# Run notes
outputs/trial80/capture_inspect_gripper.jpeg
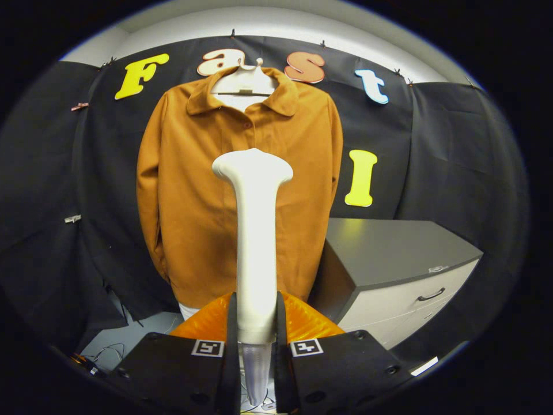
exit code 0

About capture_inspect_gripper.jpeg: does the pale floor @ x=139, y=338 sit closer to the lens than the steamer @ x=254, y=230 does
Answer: No
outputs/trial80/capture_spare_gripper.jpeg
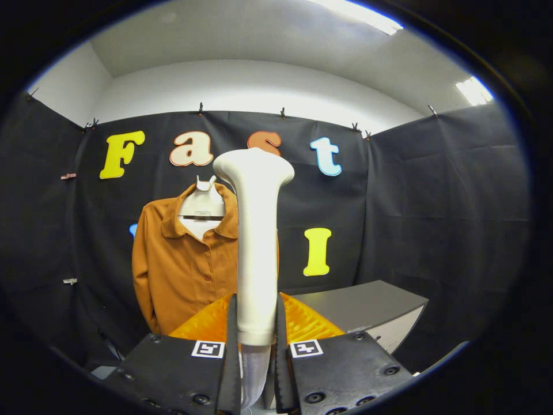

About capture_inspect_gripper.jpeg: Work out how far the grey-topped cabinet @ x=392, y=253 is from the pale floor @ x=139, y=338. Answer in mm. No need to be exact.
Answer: 1593 mm
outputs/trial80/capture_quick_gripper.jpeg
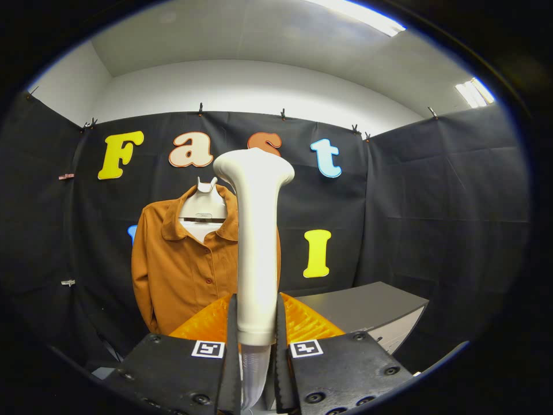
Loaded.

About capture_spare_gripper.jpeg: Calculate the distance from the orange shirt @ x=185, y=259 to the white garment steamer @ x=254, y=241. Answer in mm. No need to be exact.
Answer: 430 mm
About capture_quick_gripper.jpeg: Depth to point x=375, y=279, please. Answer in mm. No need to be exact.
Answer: 1042 mm
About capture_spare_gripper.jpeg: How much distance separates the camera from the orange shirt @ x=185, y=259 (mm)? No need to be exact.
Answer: 459 mm
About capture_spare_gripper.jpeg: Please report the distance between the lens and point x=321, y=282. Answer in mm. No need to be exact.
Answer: 1032 mm
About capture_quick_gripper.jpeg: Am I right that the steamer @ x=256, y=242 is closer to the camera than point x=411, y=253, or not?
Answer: Yes
